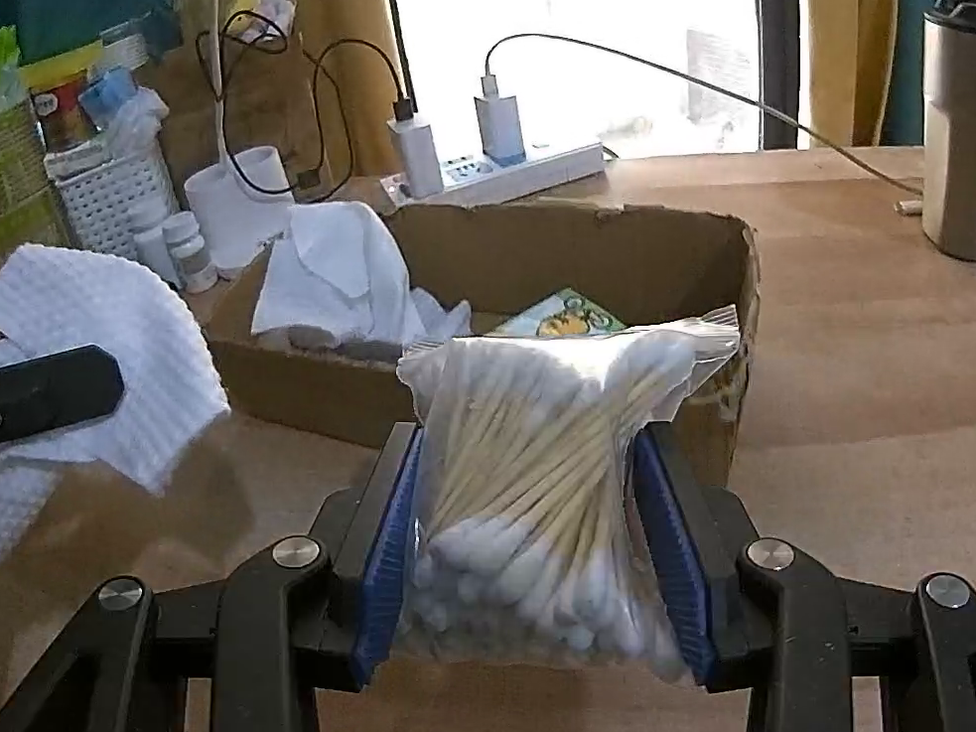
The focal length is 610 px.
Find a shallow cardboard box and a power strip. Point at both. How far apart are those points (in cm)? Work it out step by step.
Shallow cardboard box: pixel (651, 265), depth ≈ 31.2 cm
Power strip: pixel (476, 180), depth ≈ 49.1 cm
Offset across the image ≈ 12.8 cm
Depth offset = 49.1 - 31.2 = 17.9 cm
Total distance = sqrt(offset across the image^2 + depth offset^2) = sqrt(12.8^2 + 17.9^2) = 22.0 cm
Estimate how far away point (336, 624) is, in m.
0.068
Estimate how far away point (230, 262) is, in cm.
45.9
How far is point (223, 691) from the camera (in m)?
0.050
